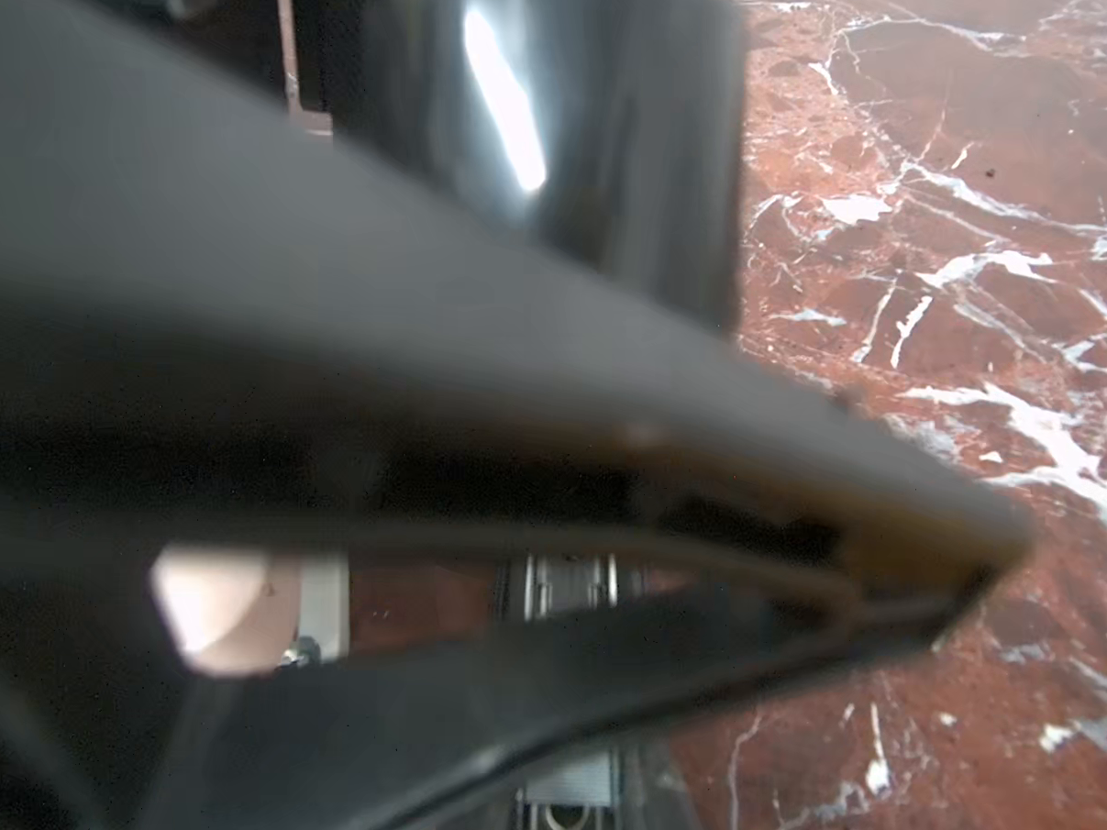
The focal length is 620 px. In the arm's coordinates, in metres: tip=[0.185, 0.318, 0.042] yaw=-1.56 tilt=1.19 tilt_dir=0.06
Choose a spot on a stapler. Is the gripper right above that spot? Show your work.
Stapler: at (220, 610)
Going straight down, the gripper lands at: (552, 742)
Gap right in the picture ≈ -0.056 m
Gap up in the picture ≈ 0.019 m
Picture right, in the arm's axes = (cos(yaw), sin(yaw)) = (cos(-1.56), sin(-1.56)) = (0.011, -1.000)
Picture up, in the arm's axes = (-sin(yaw), cos(yaw)) = (1.000, 0.011)
Move = gap right × picture right + gap up × picture up = -0.056 × (0.011, -1.000) + 0.019 × (1.000, 0.011) = (0.018, 0.056) m
New position = tip + move = (0.185, 0.318) + (0.018, 0.056) = (0.203, 0.374) m
Distance to move = √(0.018² + 0.056²) = 0.059 m
Lined up (within 0.02 m)? 0.059 ≥ 0.02, so no
